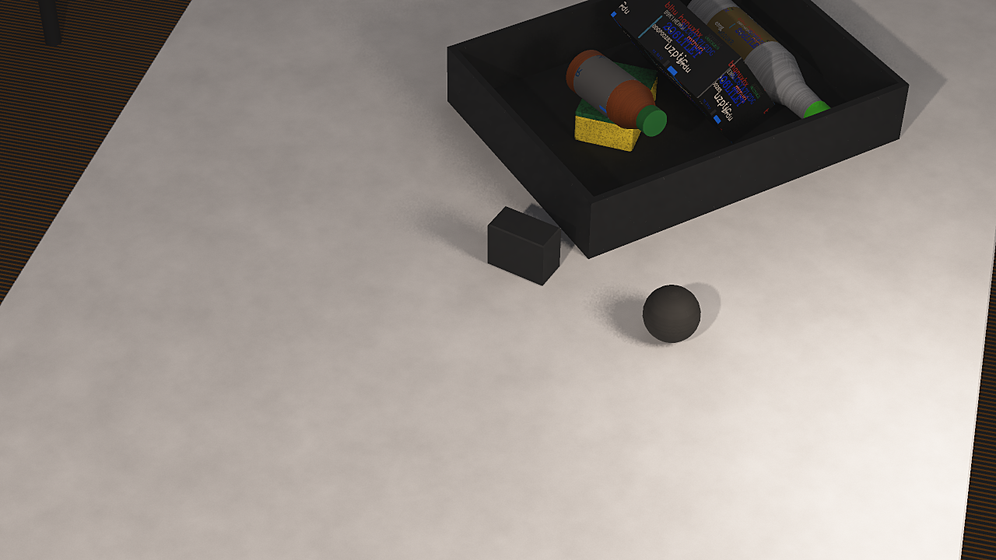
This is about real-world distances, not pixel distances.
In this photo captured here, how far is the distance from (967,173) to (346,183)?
0.666 metres

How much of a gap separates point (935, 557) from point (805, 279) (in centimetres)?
36.8

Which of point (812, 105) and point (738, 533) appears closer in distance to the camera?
point (738, 533)

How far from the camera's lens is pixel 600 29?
91.13 inches

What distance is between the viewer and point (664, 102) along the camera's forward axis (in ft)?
7.444

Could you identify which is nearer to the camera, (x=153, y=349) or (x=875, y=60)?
(x=153, y=349)

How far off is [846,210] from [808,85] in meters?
0.211

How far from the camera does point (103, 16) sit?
11.472 ft

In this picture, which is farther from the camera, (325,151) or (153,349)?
(325,151)

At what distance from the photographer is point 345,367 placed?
1.966 metres

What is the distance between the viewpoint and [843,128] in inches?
85.28

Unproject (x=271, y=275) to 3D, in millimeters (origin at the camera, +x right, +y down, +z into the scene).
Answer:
(-229, -4, 2060)

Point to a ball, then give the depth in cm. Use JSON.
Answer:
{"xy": [671, 313], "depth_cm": 195.5}

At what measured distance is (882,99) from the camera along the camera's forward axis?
85.40 inches

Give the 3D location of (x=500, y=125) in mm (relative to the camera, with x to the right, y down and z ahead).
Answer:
(3, -164, 2164)

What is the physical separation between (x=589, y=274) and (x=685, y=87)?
0.246 meters

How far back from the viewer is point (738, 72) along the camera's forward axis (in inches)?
84.57

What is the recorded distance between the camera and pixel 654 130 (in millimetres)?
2111
